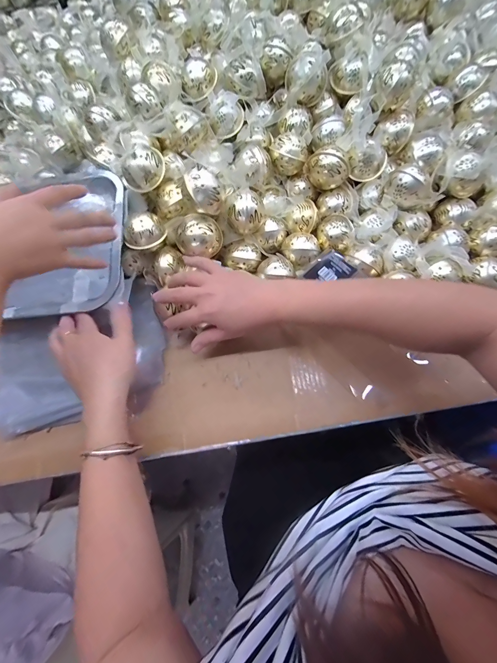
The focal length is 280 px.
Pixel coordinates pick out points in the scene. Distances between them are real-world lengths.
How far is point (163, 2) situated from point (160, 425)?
2.506 ft

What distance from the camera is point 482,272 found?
35.5cm

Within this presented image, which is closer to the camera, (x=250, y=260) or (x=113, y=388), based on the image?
(x=113, y=388)

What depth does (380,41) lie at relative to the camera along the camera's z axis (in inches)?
18.55

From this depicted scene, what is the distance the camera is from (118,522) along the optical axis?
0.249 m

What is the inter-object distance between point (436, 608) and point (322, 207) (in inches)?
17.42

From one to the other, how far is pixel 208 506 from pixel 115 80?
1.193m

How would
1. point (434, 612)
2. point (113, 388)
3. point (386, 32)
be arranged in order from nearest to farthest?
point (434, 612) → point (113, 388) → point (386, 32)

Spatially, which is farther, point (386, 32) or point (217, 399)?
point (386, 32)

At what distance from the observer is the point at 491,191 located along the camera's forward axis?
0.405 metres

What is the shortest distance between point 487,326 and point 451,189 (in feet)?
0.823

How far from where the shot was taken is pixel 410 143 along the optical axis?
1.300ft

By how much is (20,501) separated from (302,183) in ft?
2.570

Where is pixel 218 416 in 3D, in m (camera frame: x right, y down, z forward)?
(-0.039, 0.111, 0.366)

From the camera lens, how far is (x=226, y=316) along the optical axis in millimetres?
320

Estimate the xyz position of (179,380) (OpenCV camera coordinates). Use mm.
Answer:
(-96, 68, 386)

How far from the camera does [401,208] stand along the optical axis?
15.50 inches

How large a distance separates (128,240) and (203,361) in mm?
191

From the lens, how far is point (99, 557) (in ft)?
0.767

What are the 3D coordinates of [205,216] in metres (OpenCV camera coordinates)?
(-0.055, -0.147, 0.356)

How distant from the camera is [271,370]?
15.00 inches

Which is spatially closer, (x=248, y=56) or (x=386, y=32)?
(x=248, y=56)

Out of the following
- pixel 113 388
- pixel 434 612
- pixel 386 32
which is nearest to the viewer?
pixel 434 612
